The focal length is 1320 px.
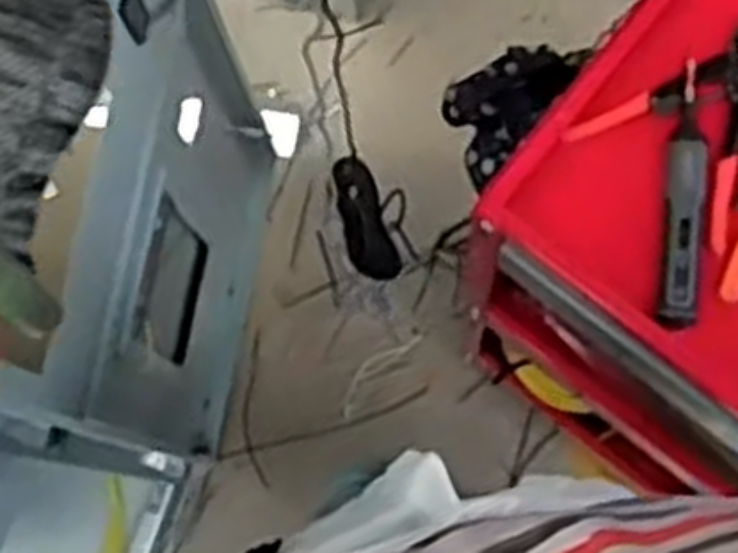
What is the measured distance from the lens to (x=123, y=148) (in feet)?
4.092

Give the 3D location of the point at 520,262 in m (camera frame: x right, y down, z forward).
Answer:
(0.121, -0.012, 1.051)

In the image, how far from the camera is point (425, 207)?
6.379ft

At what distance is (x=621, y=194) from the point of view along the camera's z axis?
3.338 feet

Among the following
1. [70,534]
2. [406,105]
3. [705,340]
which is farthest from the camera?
[406,105]

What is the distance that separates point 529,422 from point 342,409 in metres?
0.265

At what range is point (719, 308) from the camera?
39.62 inches

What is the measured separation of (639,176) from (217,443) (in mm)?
967

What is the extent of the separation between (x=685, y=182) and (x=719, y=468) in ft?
1.174

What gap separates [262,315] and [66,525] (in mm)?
395

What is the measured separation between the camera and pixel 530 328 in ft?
4.385

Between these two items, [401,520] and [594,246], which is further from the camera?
[594,246]

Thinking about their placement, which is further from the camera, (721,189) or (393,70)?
(393,70)

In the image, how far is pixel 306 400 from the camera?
1888 millimetres

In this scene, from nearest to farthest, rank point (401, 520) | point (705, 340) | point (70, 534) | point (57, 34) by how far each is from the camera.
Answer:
point (57, 34), point (401, 520), point (705, 340), point (70, 534)

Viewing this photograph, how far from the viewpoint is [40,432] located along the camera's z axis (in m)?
1.100

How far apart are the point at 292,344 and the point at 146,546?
0.342m

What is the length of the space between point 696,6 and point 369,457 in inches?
38.52

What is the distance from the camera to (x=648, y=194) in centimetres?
101.2

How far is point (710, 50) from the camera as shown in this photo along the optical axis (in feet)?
3.408

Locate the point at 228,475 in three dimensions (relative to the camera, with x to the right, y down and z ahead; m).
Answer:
(-0.195, 0.276, 1.847)

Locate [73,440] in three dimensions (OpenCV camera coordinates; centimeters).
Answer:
(-25.6, 14.2, 115.8)

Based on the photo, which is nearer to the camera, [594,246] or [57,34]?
[57,34]
